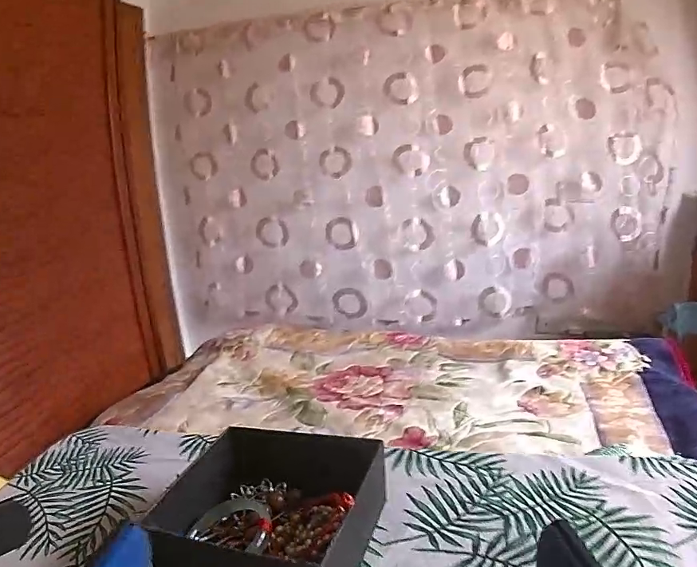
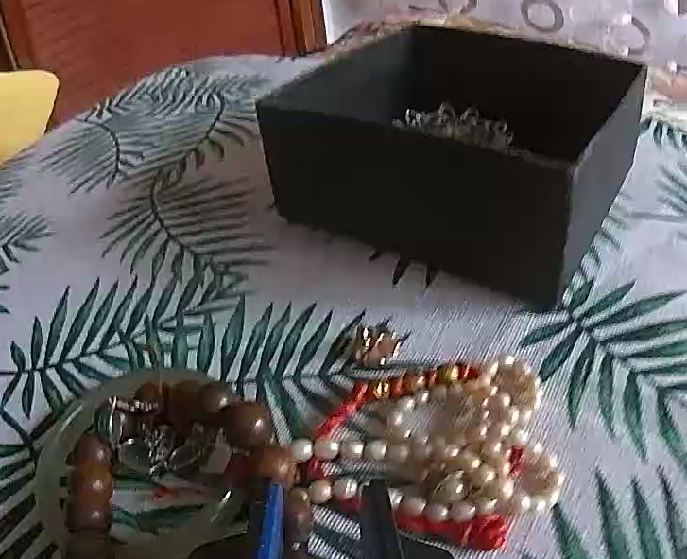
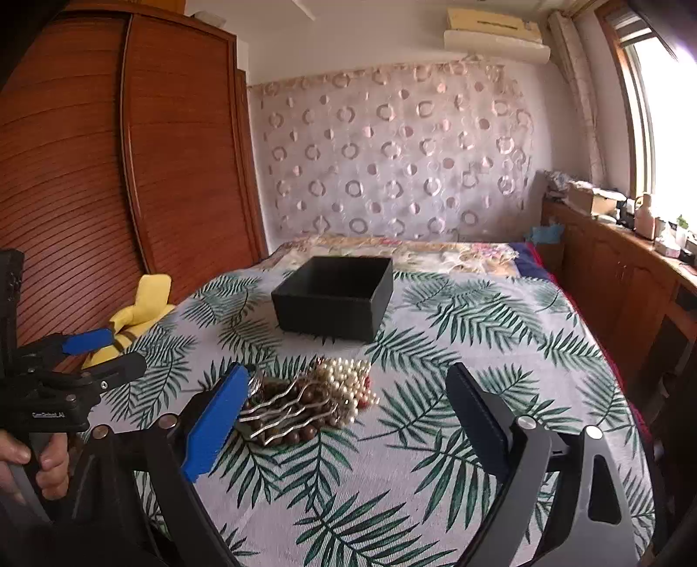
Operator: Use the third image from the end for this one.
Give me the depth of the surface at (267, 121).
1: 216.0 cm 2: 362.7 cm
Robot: 1
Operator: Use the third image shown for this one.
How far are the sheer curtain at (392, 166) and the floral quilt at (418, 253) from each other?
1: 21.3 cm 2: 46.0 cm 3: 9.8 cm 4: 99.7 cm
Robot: 4
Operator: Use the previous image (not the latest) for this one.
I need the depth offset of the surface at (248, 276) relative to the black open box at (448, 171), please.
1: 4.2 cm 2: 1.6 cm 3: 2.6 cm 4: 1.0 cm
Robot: 1
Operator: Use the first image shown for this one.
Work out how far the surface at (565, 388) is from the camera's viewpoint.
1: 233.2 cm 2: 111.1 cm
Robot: 2
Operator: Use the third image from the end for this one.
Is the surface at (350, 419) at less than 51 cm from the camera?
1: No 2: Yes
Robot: 1
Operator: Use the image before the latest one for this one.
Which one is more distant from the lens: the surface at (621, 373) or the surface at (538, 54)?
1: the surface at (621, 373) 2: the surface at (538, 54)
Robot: 2
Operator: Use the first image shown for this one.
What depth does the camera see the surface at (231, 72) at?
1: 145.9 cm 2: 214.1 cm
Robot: 2
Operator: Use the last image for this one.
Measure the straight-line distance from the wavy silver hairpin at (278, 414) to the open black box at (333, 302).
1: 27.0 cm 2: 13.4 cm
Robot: 2
